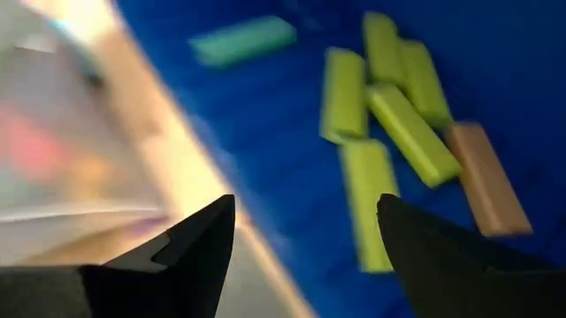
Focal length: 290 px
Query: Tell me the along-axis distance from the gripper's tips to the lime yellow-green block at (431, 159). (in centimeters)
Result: 8.1 centimeters
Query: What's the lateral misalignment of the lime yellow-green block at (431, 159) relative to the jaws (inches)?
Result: 3.4 inches to the right
